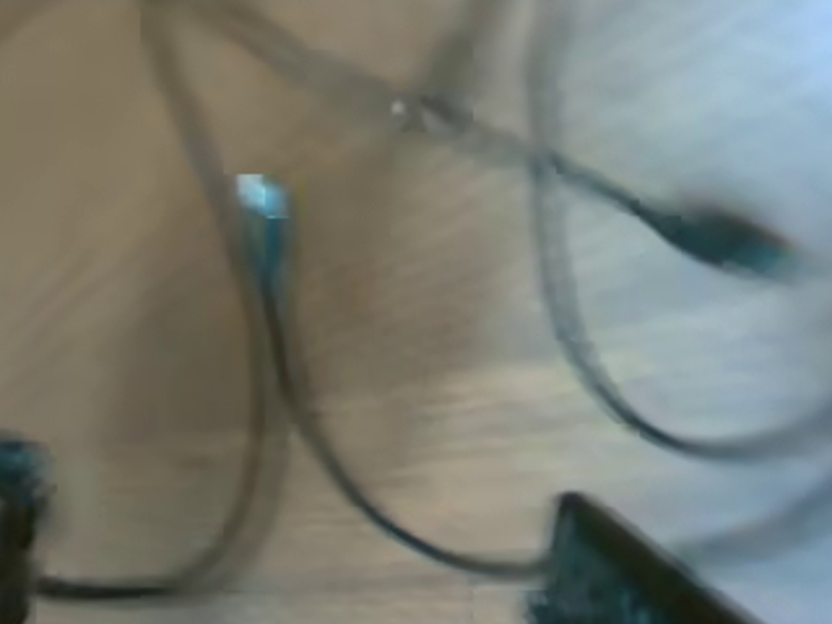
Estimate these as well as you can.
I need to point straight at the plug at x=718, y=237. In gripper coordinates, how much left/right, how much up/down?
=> 13.7 cm right, 4.8 cm down
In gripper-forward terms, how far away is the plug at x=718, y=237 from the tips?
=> 17.9 cm
